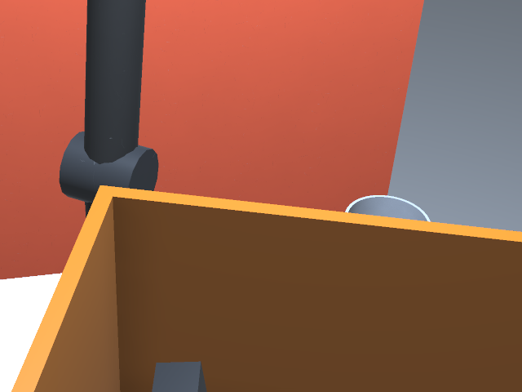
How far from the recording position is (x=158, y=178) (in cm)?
115.6

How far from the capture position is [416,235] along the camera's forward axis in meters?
0.63

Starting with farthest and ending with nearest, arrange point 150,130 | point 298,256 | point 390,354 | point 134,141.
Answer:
1. point 150,130
2. point 134,141
3. point 390,354
4. point 298,256

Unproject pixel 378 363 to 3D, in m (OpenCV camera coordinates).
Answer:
(0.096, 0.137, 0.711)

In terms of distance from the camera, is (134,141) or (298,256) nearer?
(298,256)

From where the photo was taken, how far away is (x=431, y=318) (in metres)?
0.68

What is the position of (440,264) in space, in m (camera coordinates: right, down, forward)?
(0.133, 0.051, 0.645)

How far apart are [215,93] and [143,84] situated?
0.09m

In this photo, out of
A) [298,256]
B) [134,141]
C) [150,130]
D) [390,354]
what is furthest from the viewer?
[150,130]

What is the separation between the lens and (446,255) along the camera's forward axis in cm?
64.0

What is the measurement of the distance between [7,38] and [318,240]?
526 mm

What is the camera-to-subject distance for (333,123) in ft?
3.85

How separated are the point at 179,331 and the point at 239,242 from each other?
109 mm

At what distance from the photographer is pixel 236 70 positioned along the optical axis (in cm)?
109.0

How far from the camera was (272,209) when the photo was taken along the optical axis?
638 mm

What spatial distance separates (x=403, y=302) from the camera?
0.67m

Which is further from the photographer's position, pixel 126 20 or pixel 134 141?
pixel 134 141

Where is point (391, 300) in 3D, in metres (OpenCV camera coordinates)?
(0.100, 0.081, 0.671)

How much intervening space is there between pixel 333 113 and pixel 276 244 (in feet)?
1.78

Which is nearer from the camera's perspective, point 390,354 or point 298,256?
point 298,256

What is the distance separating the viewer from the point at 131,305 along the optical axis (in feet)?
2.29

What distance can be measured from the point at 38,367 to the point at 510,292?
13.89 inches

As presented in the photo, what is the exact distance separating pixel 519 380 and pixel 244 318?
230mm
